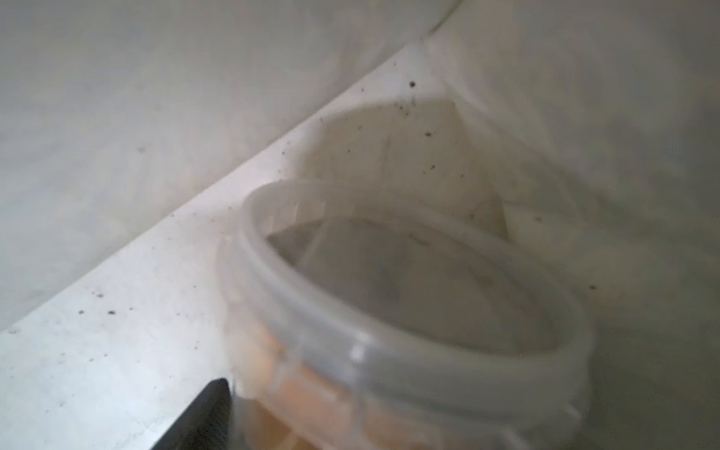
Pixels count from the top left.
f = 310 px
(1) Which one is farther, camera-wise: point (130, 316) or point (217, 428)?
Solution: point (130, 316)
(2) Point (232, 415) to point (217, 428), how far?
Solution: 0.8 cm
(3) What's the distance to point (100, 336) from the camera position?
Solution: 11.1 cm
